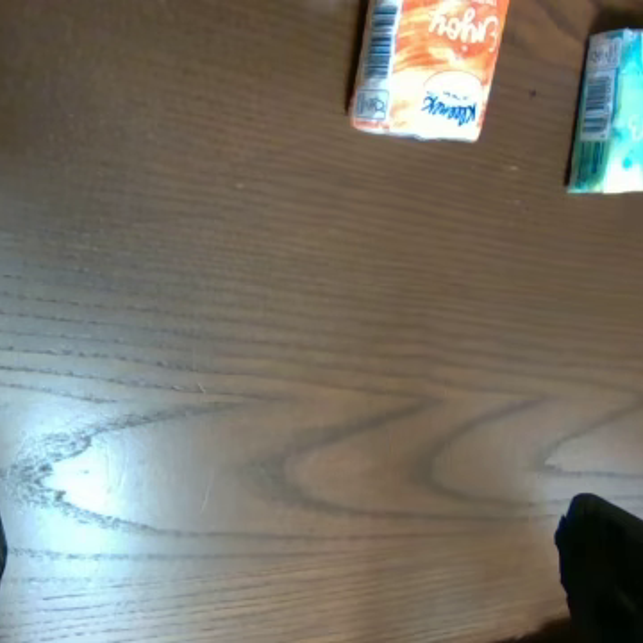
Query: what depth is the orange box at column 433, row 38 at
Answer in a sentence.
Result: The orange box at column 433, row 38 has a depth from the camera of 22 centimeters.
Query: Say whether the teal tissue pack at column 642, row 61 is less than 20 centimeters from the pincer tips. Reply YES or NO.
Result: NO
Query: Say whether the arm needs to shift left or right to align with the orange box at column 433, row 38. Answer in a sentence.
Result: With the gripper as reference, the orange box at column 433, row 38 sits to the right.
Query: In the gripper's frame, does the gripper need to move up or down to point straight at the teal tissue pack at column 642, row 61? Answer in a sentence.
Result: In gripper coordinates, the vertical direction toward the teal tissue pack at column 642, row 61 is up.
